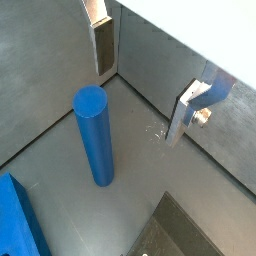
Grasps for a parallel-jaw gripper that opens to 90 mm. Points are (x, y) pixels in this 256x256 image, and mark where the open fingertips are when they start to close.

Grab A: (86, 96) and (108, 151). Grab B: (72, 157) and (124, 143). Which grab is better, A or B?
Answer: A

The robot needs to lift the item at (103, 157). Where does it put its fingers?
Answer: [[69, 129], [116, 115]]

